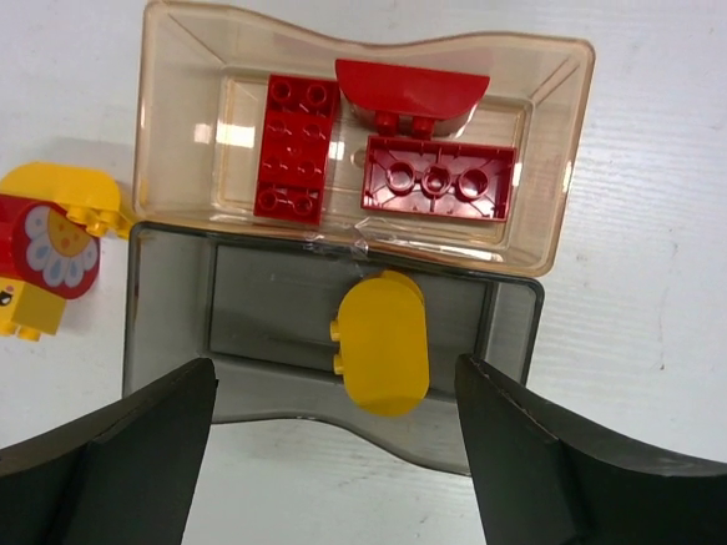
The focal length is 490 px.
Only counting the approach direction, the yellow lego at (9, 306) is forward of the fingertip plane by 0.055m.
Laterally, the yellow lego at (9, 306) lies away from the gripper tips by 0.144m left.
